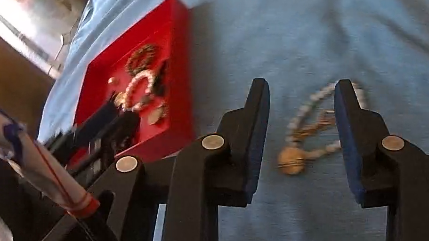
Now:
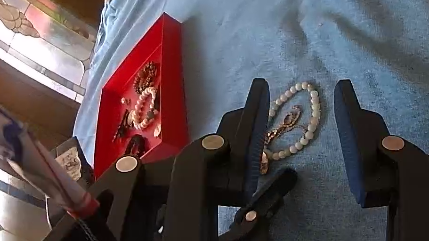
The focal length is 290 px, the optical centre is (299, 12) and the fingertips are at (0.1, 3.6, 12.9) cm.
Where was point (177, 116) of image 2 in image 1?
[180, 106]
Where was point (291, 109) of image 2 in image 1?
[331, 107]
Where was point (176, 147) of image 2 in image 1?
[177, 142]
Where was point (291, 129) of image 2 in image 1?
[331, 127]
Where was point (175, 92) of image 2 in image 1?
[179, 78]
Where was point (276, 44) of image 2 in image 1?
[312, 40]
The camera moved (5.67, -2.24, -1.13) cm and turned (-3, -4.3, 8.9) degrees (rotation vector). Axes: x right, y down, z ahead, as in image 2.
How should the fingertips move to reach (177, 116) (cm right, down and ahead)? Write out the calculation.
Same point in image 1: (180, 106)
Lens distortion: too large to triangulate
Depth by eye ≈ 29.6 cm
Right of the camera ≈ -14.0 cm
Down from the camera ≈ 12.0 cm
Offset = (right, down, depth) − fingertips = (-14.0, 12.0, 29.6) − (0.1, 3.6, 12.9) = (-14.1, 8.4, 16.7) cm
Is that point where the fingertips would close? no
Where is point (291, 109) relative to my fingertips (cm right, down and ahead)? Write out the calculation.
Same point in image 1: (331, 107)
Lens distortion: small
Without the rotation = (331, 107) rotated by (3, 4.3, -8.9) degrees = (366, 84)
Disparity in x = 366 − 291 = 75 px
Pixels from centre = 366 − 299 = 67 px
Depth = (focal length × move right − pixels from centre × move ahead) ÷ disparity = (290 × 5.67 − 67 × (-1.13)) ÷ 75 = (1644.3 − (-75.71)) ÷ 75 = 1720.01 ÷ 75 = 22.9 cm
Right of the camera ≈ -0.7 cm
Down from the camera ≈ 8.1 cm
Offset = (right, down, depth) − fingertips = (-0.7, 8.1, 22.9) − (0.1, 3.6, 12.9) = (-0.8, 4.5, 10.0) cm
Is that point where the fingertips would close? no
